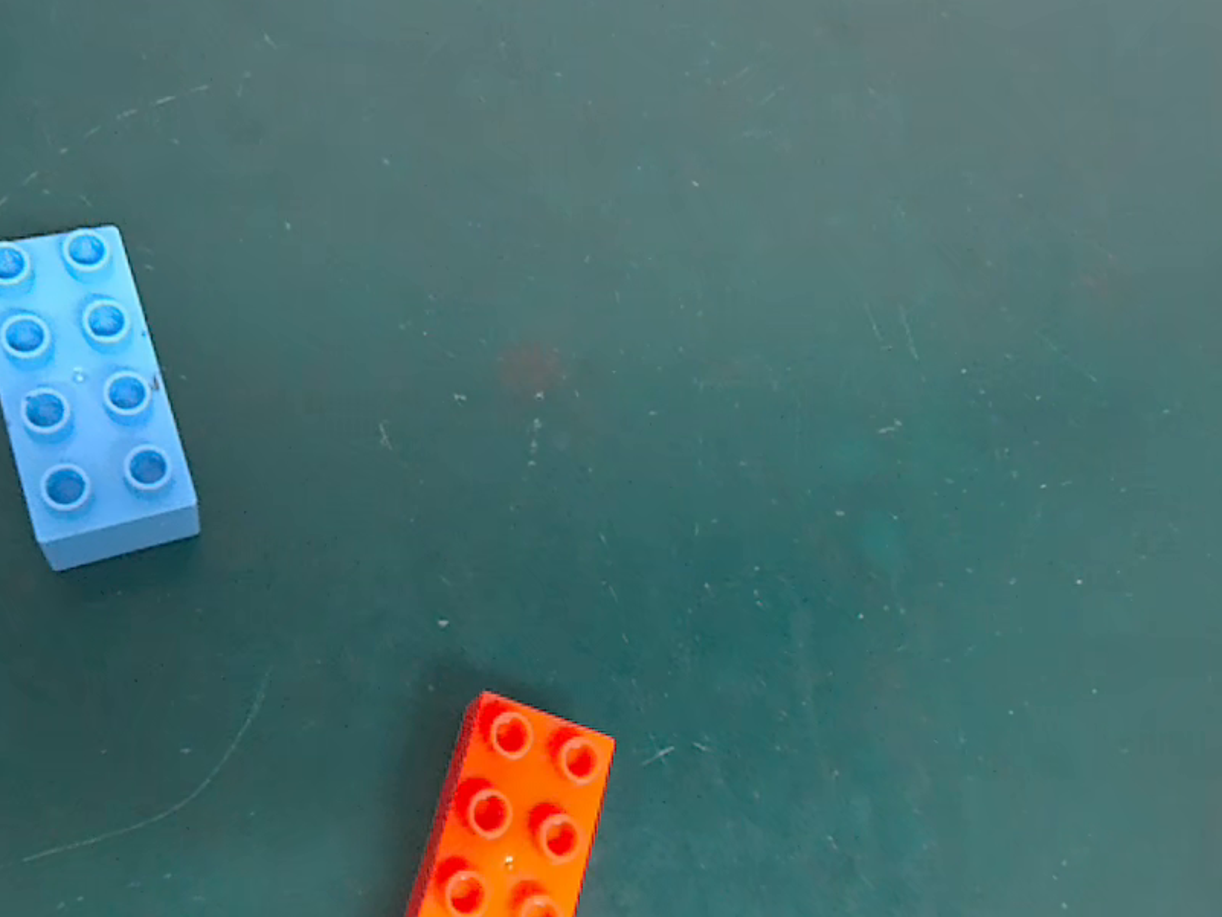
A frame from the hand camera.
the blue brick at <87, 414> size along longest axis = 67 millimeters
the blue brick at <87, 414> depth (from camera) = 213 millimeters
